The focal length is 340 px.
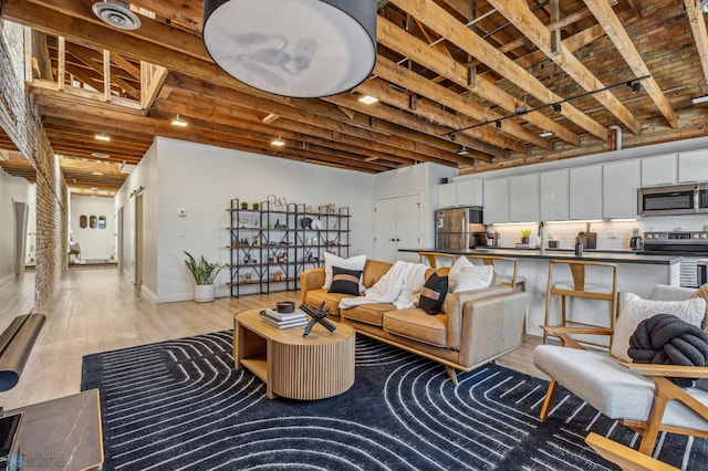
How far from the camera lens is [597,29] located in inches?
123

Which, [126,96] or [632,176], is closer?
[632,176]

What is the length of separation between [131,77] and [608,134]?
806cm

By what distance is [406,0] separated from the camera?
2.39 m

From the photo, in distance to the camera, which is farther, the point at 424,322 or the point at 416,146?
the point at 416,146

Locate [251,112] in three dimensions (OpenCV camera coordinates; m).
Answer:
(-1.44, -1.73, 4.82)

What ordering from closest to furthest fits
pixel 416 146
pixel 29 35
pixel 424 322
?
1. pixel 424 322
2. pixel 29 35
3. pixel 416 146

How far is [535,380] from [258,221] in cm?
540

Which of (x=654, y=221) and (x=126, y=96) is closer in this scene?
(x=654, y=221)

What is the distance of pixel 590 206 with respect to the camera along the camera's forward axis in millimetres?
5488

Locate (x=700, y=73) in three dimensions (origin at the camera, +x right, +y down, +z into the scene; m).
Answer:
(4.15, -1.94, 4.11)

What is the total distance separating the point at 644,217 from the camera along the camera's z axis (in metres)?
5.12

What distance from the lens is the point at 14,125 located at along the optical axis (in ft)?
9.02

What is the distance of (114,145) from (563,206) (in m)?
8.14

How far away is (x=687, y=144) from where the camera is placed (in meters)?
4.98

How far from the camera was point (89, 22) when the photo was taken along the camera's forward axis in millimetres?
2850

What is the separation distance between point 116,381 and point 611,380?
315 cm

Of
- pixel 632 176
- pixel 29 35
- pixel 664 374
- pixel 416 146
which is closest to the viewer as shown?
pixel 664 374

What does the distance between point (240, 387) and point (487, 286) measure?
6.94 feet

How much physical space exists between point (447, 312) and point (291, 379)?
120 cm

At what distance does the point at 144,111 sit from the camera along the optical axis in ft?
14.9

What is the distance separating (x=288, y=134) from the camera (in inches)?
219

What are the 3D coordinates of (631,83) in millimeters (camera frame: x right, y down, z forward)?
(2828, -1552, 3502)
